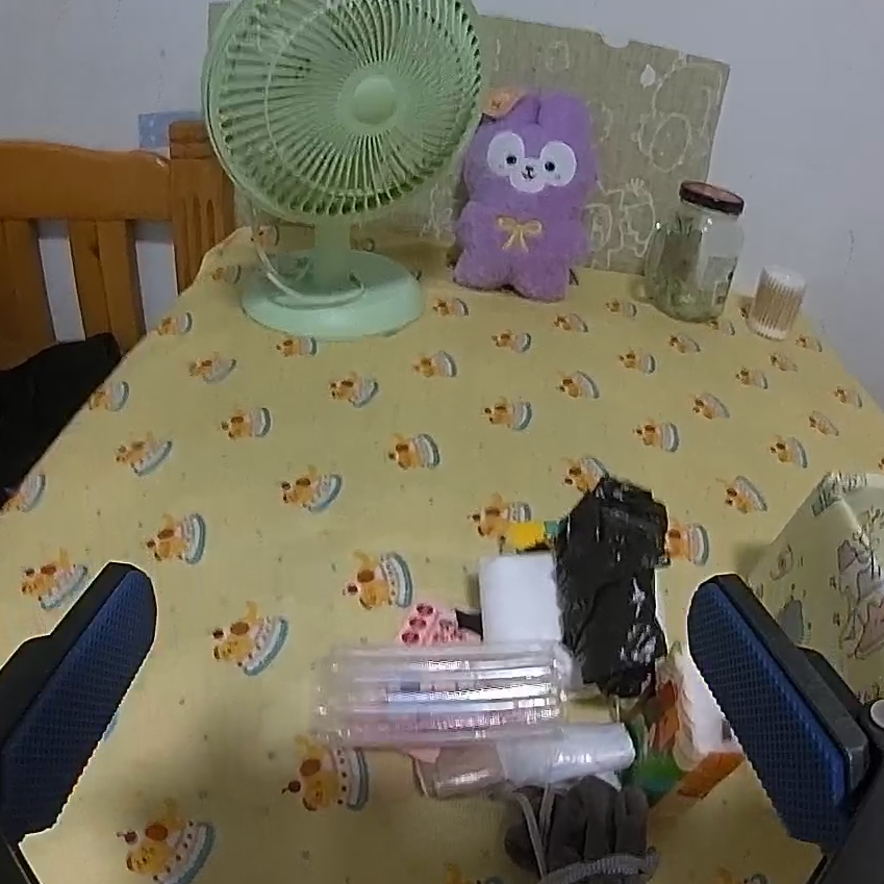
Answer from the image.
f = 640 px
In a mirrored, selfie-style preview of this shot, which way from the yellow bow is the dark lid: left or right?
Answer: left
Suppose I rotate this shot 90° counterclockwise to make it portrait. Will the dark lid sit lower or higher in the frame than the purple plush toy?
Answer: higher
